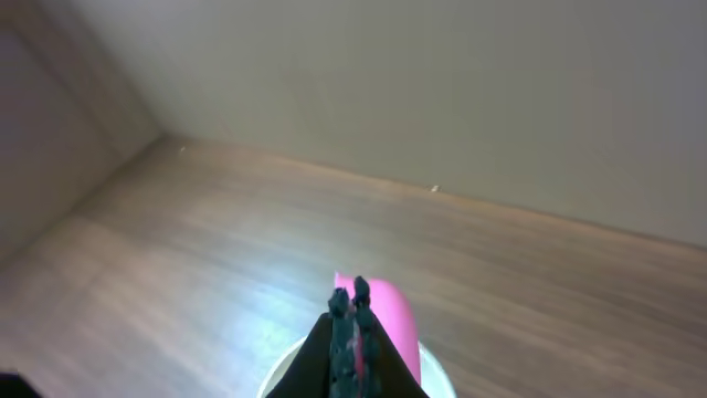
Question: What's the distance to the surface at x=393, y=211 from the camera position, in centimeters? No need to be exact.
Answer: 54

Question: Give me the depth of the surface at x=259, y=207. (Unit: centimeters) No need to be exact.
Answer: 62

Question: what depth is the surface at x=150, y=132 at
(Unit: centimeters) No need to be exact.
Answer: 87

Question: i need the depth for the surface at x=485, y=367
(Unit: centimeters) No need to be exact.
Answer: 37

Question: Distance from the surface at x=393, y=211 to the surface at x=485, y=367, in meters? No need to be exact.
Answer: 0.24

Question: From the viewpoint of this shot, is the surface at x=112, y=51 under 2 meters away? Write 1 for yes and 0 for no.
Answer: 1

